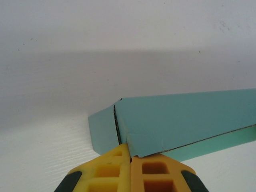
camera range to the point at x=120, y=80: 20.7 centimeters.
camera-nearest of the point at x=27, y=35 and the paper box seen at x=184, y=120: The paper box seen at x=184, y=120.
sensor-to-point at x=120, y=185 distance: 5.5 centimeters.
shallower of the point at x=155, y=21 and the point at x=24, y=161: The point at x=24, y=161.
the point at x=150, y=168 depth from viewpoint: 7.1 centimeters.
